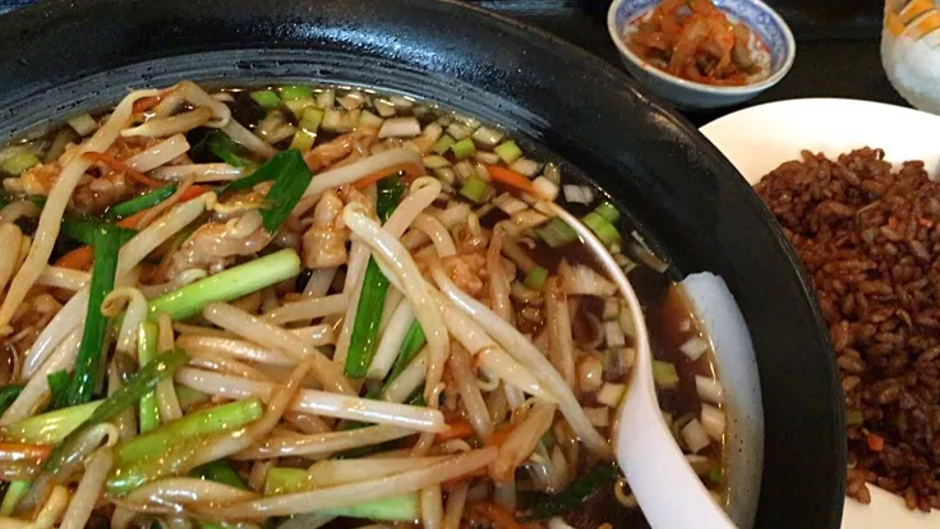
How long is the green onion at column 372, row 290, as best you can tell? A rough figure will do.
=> 2 inches
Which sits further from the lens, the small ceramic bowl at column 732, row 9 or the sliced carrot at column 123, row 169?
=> the small ceramic bowl
